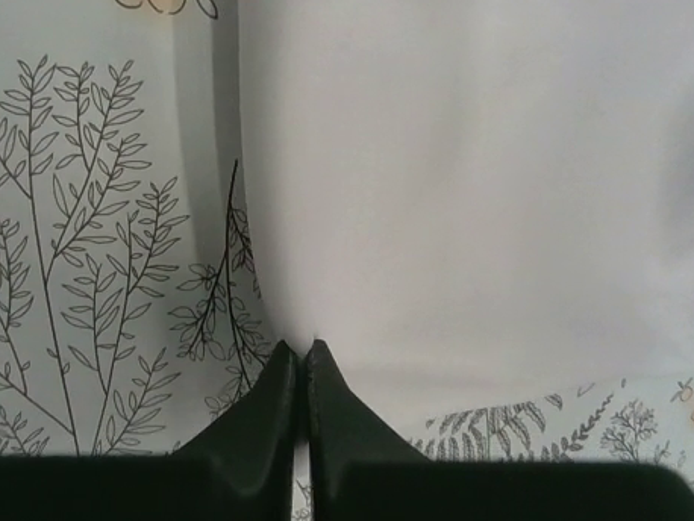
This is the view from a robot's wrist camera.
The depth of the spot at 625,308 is 0.201 m.
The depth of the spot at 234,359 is 0.159 m.
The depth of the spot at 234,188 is 0.147 m.
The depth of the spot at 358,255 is 0.162 m.
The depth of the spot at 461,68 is 0.159 m.
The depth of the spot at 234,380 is 0.161 m.
